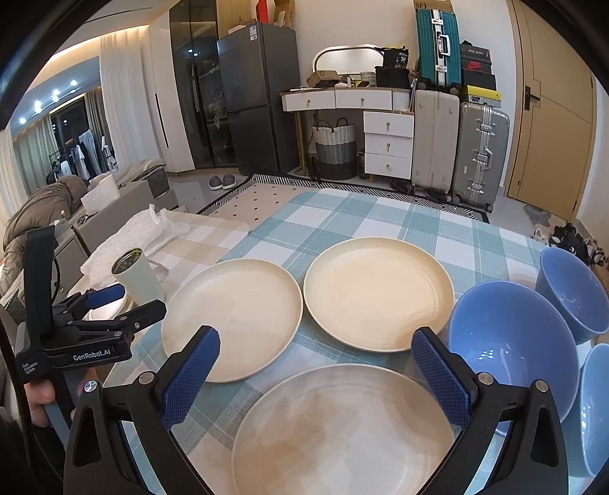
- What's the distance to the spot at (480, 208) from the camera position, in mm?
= 1443
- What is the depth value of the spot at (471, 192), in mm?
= 1399
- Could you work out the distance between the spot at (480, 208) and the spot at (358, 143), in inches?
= 45.4
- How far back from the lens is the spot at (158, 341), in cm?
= 28.2
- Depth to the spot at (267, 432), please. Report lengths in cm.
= 18.2
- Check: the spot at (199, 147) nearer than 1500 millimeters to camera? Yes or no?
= No.
